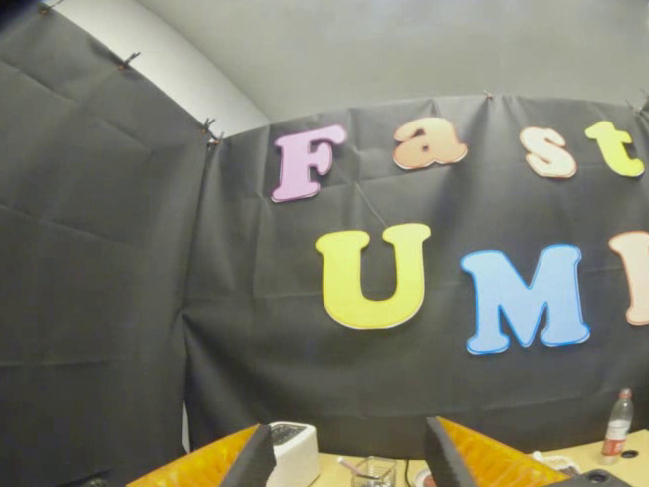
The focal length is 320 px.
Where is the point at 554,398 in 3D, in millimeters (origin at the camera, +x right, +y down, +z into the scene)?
(631, 455, 597)

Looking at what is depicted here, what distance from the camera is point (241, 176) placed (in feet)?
4.205

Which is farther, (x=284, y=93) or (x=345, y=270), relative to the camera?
(x=284, y=93)

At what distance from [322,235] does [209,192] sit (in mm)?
583

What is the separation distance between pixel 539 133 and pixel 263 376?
54.32 inches

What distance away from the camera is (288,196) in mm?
1156

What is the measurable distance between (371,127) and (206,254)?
83.3 centimetres

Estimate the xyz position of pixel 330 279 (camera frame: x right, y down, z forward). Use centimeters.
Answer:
(1.9, 12.4, 96.6)

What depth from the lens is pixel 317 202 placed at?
110.0cm

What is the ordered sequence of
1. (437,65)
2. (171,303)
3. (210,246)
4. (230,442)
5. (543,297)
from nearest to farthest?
(230,442) → (543,297) → (171,303) → (210,246) → (437,65)

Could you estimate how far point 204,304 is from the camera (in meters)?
1.065

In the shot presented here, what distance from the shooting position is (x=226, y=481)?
0.255ft

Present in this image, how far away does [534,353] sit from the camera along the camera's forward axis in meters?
0.682

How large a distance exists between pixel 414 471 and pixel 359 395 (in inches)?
11.86

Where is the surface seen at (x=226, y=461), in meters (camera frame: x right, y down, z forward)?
(-0.041, 0.095, 0.093)

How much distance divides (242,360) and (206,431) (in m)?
0.368

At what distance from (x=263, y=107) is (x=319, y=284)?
2.576m

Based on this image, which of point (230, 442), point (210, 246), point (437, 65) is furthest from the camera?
point (437, 65)

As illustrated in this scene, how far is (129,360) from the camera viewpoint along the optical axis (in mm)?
765

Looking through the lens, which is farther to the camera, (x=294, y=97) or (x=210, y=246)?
(x=294, y=97)

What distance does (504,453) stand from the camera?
0.268 feet

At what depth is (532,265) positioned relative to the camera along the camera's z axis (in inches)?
30.85

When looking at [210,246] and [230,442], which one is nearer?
[230,442]
